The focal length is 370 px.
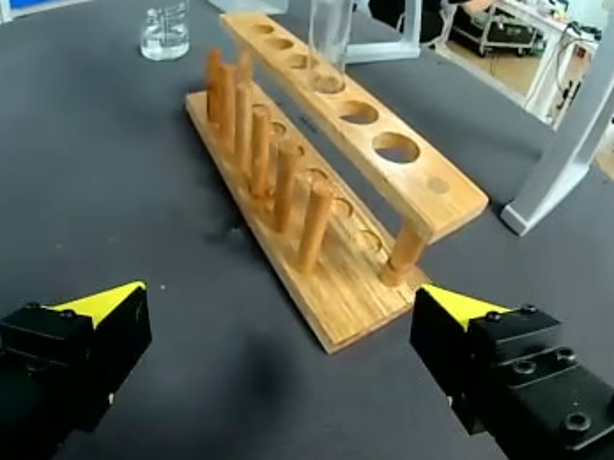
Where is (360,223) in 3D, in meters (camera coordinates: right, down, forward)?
(0.032, -0.003, 0.227)

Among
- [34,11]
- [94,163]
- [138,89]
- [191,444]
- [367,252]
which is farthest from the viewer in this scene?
[34,11]

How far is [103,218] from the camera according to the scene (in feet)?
0.71

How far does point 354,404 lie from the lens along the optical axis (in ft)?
0.55

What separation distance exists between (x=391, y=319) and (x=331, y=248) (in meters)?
0.05

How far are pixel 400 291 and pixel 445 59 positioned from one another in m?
0.42

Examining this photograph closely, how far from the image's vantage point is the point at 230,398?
0.16 meters

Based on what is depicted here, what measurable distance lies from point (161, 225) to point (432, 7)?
167.6cm

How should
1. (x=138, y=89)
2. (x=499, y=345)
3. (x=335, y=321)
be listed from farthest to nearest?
(x=138, y=89) > (x=335, y=321) > (x=499, y=345)

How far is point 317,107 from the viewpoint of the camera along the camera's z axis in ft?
0.59

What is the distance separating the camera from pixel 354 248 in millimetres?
214

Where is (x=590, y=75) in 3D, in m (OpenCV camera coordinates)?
(0.196, -0.092, 0.183)

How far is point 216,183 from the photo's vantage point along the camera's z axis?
0.25 metres

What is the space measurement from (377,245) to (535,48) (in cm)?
421.5

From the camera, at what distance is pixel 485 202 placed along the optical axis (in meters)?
0.15

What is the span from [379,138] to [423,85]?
286mm

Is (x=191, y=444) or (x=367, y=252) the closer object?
(x=191, y=444)

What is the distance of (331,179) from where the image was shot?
0.808ft

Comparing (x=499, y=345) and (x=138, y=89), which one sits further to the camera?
(x=138, y=89)

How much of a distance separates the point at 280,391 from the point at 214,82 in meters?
0.21

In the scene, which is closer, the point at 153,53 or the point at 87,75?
the point at 87,75

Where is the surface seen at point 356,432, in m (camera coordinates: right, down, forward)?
(0.024, 0.097, 0.158)

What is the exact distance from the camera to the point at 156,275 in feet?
0.65
